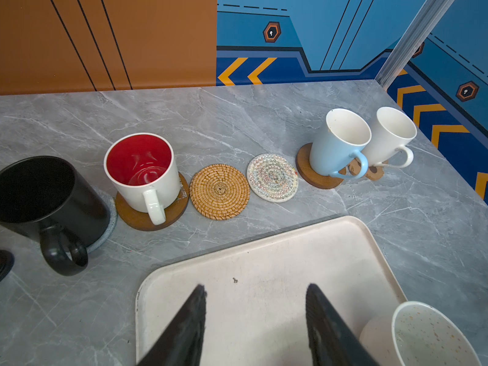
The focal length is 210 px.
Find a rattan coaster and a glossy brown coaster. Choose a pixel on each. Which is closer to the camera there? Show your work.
Rattan coaster: at (220, 188), depth ≈ 37.3 cm
Glossy brown coaster: at (137, 219), depth ≈ 31.3 cm
Compare the depths: 31.3 < 37.3
Answer: glossy brown coaster
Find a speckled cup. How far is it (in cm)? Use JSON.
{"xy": [415, 337], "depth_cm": 26.6}
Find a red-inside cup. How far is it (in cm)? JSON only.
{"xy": [139, 159], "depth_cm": 31.2}
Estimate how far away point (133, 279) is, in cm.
28.2
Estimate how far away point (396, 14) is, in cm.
56.7
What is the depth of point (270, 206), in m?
0.38
